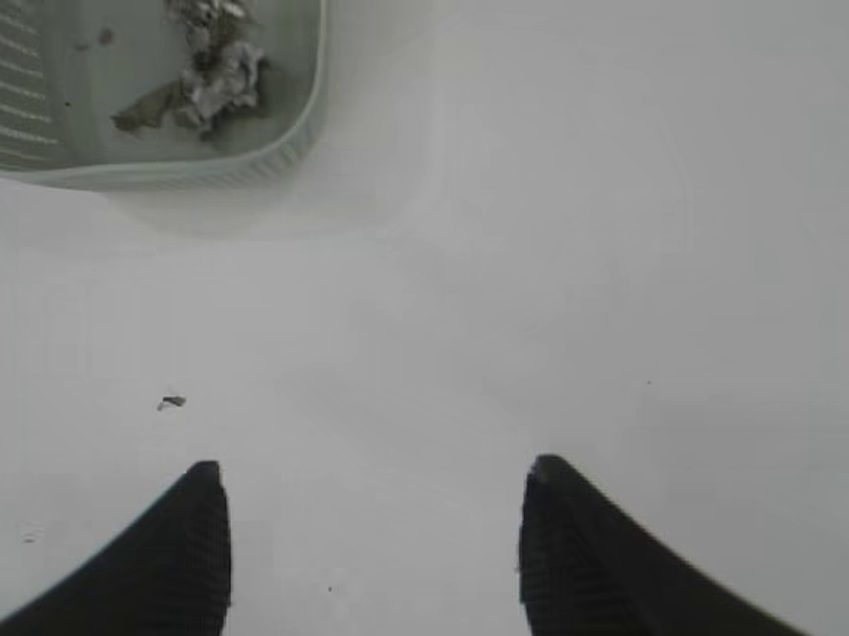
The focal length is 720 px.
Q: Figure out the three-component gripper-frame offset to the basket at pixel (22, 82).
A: Left: 6.0 inches, then up: 1.5 inches, then forward: 9.8 inches
